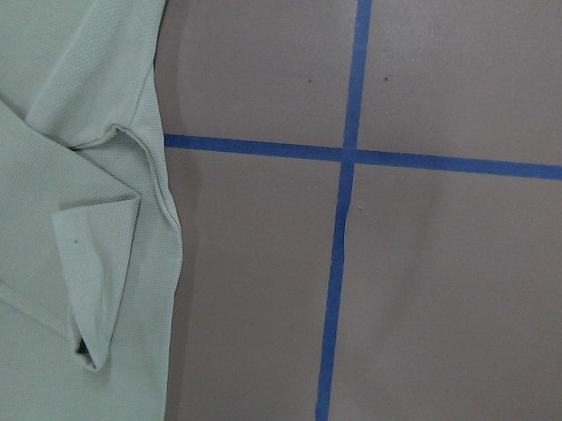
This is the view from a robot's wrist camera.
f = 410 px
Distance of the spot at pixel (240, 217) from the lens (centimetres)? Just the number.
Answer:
30.3
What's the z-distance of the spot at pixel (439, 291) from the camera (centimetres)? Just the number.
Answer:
29.3
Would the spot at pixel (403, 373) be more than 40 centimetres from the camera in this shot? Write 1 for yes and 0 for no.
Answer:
0
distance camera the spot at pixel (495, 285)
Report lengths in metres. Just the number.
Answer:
0.290
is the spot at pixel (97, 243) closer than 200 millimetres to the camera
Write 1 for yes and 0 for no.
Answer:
0
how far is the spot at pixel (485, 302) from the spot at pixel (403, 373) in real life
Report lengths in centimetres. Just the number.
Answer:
7.8
